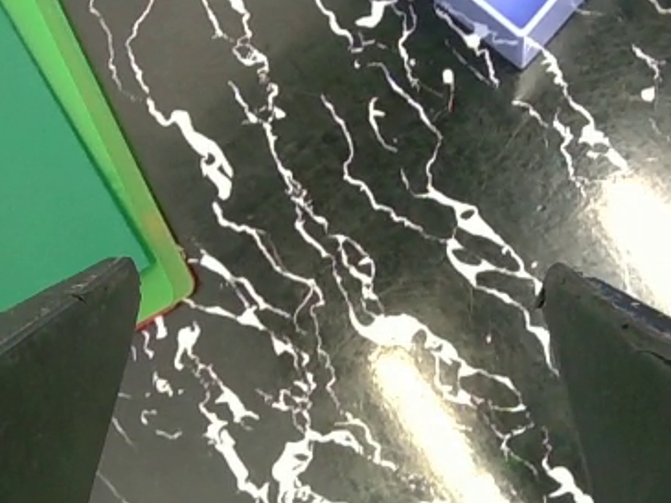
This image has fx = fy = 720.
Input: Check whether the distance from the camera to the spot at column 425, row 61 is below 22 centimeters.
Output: no
